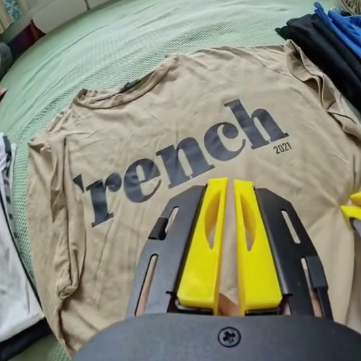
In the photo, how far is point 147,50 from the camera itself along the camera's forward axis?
0.42 metres

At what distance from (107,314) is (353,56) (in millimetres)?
579

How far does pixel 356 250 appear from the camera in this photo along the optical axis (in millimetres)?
169

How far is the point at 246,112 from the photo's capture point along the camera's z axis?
0.28 meters

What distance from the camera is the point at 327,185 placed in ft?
0.67

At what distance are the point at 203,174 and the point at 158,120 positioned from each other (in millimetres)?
130

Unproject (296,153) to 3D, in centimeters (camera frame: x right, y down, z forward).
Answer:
(16.0, -4.1, 23.4)

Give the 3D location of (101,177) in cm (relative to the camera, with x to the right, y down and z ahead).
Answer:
(-12.8, -0.6, 30.1)

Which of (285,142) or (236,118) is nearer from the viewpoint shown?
(285,142)

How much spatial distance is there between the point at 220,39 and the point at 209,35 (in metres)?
0.04

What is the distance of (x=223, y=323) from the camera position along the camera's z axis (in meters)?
0.05

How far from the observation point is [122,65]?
421 mm

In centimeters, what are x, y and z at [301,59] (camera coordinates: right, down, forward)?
(22.1, -24.9, 28.2)

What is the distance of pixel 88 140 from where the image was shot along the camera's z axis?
337 mm

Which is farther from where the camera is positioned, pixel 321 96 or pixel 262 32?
pixel 262 32

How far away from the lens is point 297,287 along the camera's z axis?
5.5cm

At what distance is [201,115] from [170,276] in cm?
27.5

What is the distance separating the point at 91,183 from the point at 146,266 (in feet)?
0.86

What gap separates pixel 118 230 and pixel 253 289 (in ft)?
0.76

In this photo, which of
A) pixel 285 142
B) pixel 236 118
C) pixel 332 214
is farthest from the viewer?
pixel 236 118

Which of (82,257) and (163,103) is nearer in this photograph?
(82,257)

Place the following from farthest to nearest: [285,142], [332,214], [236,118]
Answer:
[236,118] → [285,142] → [332,214]

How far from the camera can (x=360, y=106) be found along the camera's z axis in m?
0.22
